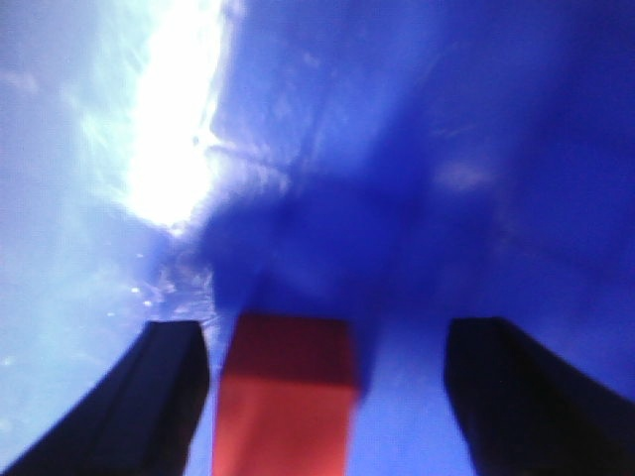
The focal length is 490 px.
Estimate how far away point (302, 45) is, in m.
0.141
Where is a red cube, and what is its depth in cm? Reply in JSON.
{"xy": [286, 392], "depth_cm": 11.6}
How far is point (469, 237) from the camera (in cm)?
15.8
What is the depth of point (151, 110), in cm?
14.3
